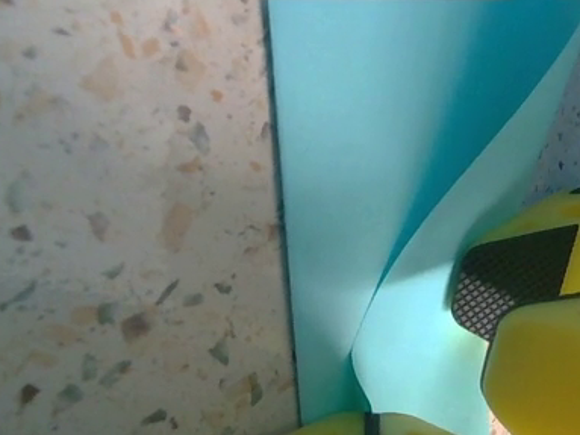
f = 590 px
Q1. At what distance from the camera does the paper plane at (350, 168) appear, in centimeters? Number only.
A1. 8.3

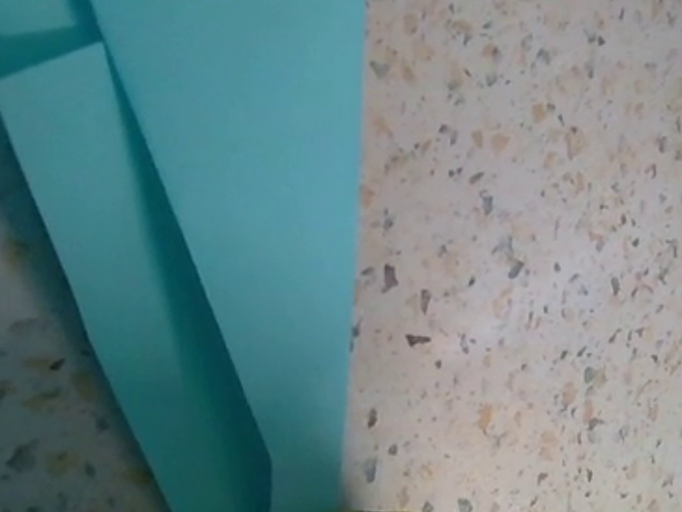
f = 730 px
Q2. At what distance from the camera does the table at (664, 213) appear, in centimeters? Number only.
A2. 13.0

